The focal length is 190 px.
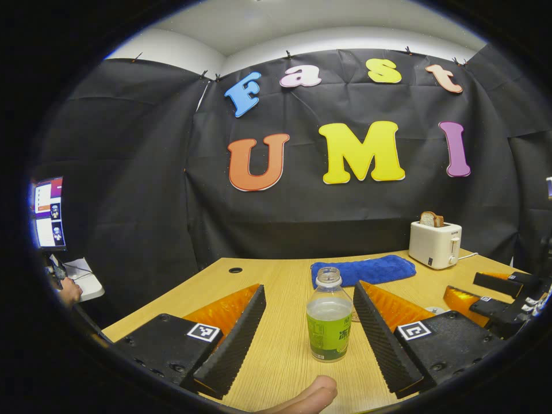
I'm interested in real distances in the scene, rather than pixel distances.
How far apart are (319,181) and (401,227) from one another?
382 mm

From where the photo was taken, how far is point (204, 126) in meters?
0.847

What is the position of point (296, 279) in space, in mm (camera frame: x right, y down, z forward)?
(54, 238, 494)

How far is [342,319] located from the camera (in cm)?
14.4

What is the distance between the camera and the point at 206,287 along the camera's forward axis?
460 millimetres

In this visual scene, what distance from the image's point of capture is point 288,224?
70.3 cm

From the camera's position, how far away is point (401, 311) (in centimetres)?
7.9

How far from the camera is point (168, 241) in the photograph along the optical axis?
72.1 centimetres

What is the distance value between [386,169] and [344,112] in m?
0.325

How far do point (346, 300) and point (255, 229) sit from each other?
620mm

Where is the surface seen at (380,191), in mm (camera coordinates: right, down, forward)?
(381, -66, 596)

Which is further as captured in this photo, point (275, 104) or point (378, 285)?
point (275, 104)

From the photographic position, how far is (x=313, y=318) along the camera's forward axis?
0.153 metres

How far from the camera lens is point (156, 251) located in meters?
0.670

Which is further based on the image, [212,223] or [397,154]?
[212,223]

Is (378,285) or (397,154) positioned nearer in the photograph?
(378,285)

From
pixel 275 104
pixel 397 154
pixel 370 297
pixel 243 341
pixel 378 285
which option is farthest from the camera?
pixel 275 104

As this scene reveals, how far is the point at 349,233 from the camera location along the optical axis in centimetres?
63.5

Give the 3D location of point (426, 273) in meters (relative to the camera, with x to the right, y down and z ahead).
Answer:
(0.430, 0.226, 0.368)

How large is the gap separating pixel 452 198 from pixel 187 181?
3.973 ft

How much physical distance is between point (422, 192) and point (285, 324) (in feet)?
2.252

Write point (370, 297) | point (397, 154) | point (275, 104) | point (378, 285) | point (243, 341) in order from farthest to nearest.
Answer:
point (275, 104) > point (397, 154) > point (378, 285) > point (370, 297) > point (243, 341)

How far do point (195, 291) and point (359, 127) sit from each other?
2.820ft
